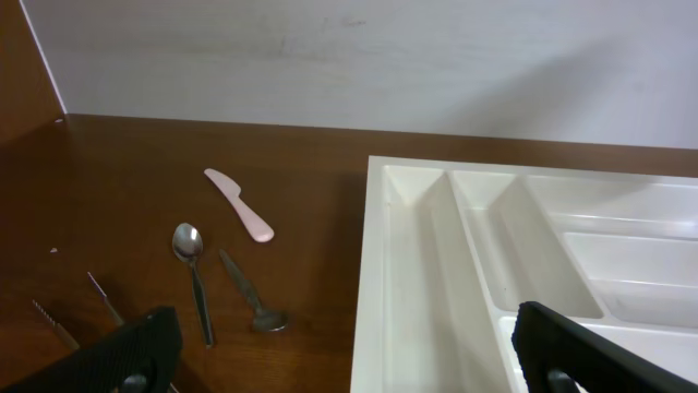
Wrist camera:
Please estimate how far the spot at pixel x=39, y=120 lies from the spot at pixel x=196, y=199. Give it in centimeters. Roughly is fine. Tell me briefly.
Between the spot at pixel x=39, y=120 and the spot at pixel x=196, y=199, the distance is 41 centimeters.
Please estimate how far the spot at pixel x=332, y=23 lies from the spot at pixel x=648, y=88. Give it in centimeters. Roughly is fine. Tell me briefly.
Between the spot at pixel x=332, y=23 and the spot at pixel x=648, y=88, the distance is 51 centimeters.
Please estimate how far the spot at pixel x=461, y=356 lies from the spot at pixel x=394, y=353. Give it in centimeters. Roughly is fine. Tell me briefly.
Between the spot at pixel x=461, y=356 and the spot at pixel x=394, y=353, the distance is 5 centimeters.
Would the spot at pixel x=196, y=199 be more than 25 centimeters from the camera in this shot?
yes
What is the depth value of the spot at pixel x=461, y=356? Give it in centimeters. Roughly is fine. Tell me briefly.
The spot at pixel x=461, y=356 has a depth from the camera of 27 centimeters.
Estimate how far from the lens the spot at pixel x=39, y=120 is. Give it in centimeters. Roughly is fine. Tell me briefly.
The depth of the spot at pixel x=39, y=120 is 60 centimeters.
